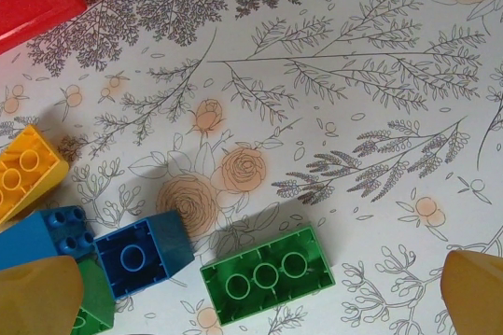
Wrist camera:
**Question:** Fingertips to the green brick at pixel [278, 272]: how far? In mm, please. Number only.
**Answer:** 107

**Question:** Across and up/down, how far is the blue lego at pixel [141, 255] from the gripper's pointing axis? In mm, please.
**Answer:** left by 61, down by 65

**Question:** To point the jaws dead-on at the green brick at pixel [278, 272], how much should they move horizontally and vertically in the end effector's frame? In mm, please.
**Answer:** right by 11, down by 76

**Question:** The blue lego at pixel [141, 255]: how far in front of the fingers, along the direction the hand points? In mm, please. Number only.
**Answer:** 75

